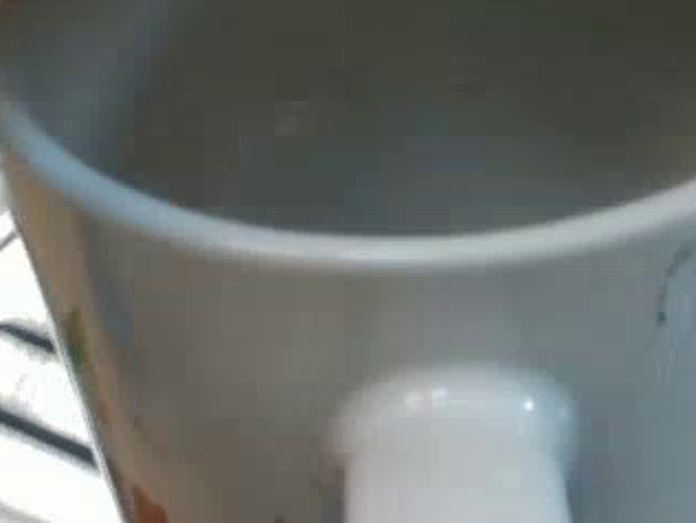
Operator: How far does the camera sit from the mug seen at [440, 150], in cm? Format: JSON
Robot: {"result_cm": 18.5}
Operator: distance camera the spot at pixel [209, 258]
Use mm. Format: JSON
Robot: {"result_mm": 106}
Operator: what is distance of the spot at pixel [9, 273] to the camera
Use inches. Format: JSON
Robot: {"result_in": 10.2}
